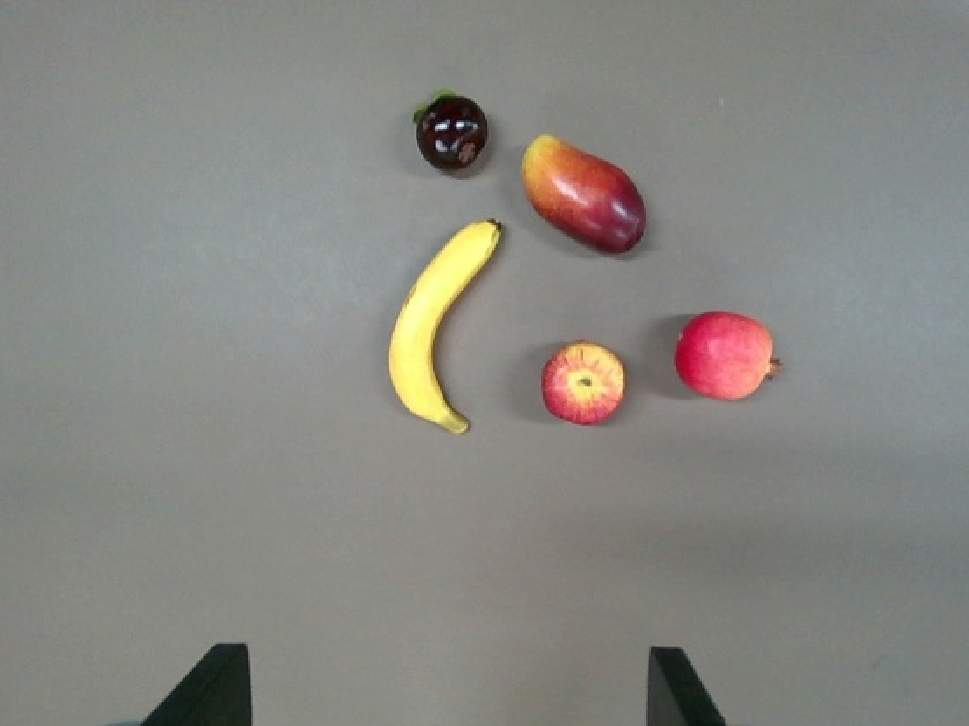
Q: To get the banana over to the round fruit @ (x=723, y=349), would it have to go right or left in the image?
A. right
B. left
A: A. right
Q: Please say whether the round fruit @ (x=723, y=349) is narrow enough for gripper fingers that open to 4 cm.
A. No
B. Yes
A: A. No
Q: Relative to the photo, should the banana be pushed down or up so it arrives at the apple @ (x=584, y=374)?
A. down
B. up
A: A. down
